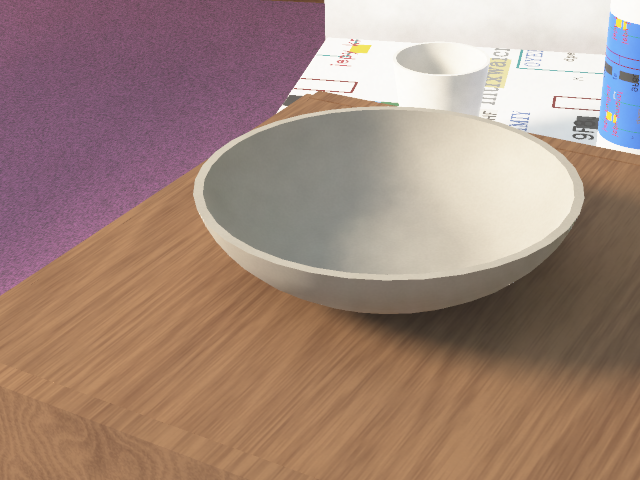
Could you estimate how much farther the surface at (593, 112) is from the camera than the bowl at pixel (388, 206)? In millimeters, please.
797

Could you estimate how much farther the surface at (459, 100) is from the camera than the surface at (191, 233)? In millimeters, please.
659

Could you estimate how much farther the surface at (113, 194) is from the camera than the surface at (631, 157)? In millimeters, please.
2406

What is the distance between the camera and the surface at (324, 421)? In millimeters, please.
323

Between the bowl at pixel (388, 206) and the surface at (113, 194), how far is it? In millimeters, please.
2499

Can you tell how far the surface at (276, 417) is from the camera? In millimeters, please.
325

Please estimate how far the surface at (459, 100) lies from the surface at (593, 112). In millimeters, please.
208

